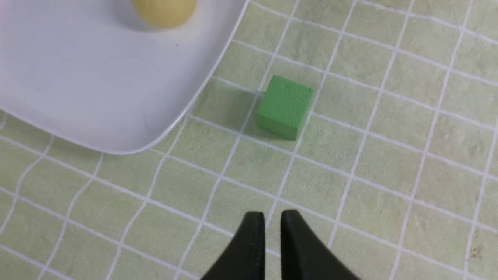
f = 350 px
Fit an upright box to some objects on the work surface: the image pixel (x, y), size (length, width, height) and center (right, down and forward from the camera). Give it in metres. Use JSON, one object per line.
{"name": "green cube", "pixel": [282, 111], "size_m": [0.037, 0.034, 0.035], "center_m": [0.028, -0.022, 0.280]}

